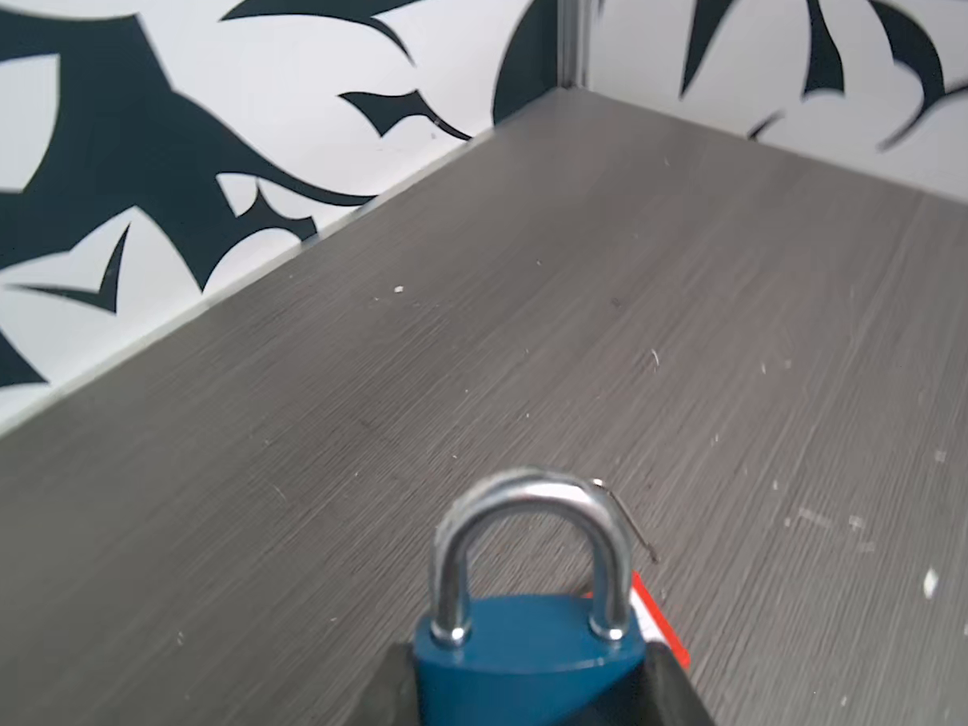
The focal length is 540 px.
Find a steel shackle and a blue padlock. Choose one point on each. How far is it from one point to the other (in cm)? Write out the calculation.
Steel shackle: pixel (516, 491), depth: about 7.9 cm
Blue padlock: pixel (527, 664), depth: about 8.4 cm
Gap in the image plane: about 2.7 cm
Depth gap = 8.4 - 7.9 = 0.5 cm
Total distance = sqrt(gap in the image plane^2 + depth gap^2) = sqrt(2.7^2 + 0.5^2) = 2.7 cm
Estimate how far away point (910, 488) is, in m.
0.309
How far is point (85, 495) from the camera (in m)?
0.327
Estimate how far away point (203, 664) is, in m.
0.262
